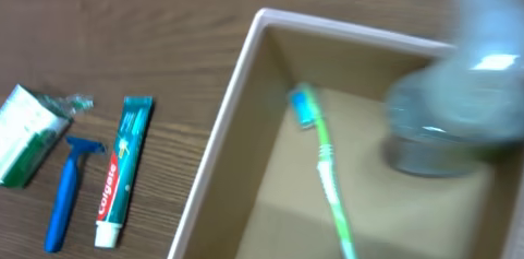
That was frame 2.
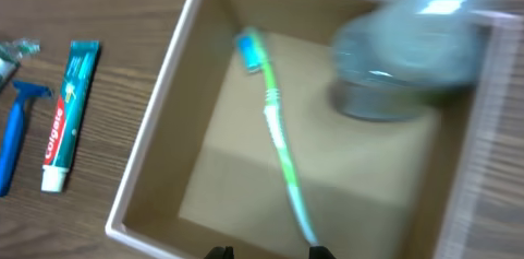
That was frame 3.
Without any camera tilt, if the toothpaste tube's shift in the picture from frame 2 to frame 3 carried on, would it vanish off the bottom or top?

top

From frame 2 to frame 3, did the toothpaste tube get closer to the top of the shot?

yes

